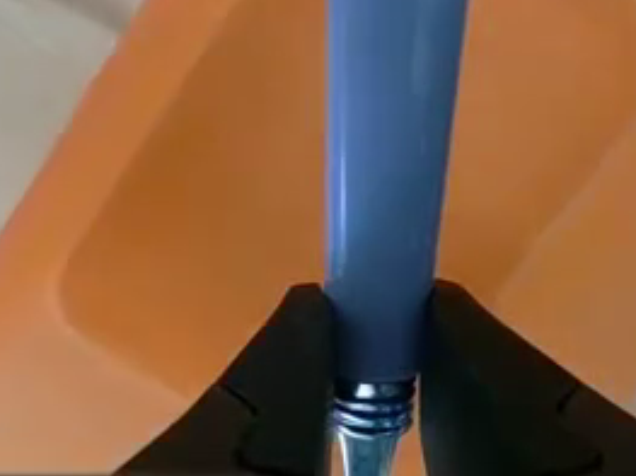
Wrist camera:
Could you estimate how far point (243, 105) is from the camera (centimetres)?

About 20.8 centimetres.

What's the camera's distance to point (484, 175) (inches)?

About 8.4 inches.

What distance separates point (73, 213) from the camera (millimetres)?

About 217 millimetres.

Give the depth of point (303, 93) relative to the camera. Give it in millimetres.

About 207 millimetres.

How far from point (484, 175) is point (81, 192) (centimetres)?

About 11.1 centimetres.

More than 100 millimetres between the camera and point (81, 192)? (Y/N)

Y.

